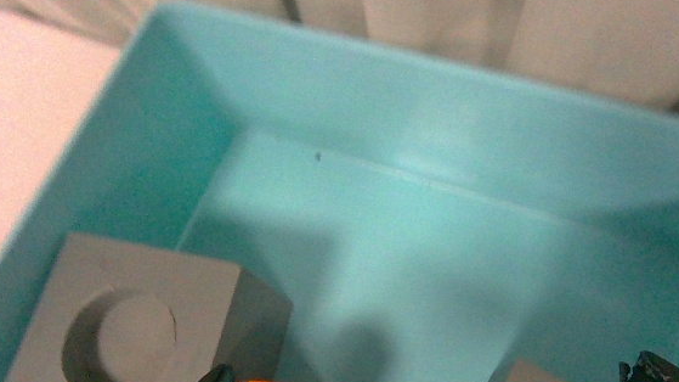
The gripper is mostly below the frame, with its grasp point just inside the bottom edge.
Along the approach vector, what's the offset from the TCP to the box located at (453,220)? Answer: 7.7 inches
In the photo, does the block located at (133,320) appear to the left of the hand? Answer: yes
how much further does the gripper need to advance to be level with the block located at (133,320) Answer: 4.0 inches
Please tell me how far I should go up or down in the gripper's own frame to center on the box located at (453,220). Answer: down 2.3 inches
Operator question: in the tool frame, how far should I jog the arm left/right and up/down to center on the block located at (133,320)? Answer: left 4.7 inches and down 2.6 inches
